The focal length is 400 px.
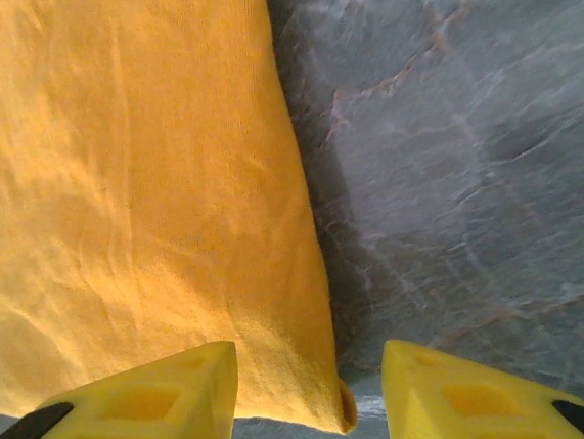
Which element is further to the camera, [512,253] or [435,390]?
[512,253]

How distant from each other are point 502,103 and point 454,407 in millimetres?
65

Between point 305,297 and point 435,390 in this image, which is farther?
point 305,297

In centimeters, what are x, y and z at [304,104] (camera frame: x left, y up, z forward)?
(-0.4, 3.3, 11.3)

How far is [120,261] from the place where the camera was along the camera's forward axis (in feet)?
0.456

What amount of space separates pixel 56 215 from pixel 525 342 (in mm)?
161

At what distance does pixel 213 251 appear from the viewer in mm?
120

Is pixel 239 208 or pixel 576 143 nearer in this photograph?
pixel 576 143

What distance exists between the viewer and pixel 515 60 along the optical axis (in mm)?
85

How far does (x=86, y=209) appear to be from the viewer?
147 millimetres

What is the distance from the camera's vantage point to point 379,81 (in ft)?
0.332

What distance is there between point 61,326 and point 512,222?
165 millimetres

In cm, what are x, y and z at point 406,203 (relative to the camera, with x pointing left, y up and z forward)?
(-2.9, 0.4, 10.1)

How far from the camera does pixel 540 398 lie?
0.063 m

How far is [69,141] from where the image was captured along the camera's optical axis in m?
0.149

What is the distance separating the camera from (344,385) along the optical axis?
10.8cm

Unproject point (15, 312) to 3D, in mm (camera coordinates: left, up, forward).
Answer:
(119, -40, 177)

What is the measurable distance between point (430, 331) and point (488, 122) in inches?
2.10

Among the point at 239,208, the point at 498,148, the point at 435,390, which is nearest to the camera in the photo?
the point at 435,390

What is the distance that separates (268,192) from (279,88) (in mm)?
29

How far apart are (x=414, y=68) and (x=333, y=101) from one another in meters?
0.023

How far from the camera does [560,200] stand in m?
0.084

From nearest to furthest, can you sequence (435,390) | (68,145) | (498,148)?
(435,390) < (498,148) < (68,145)
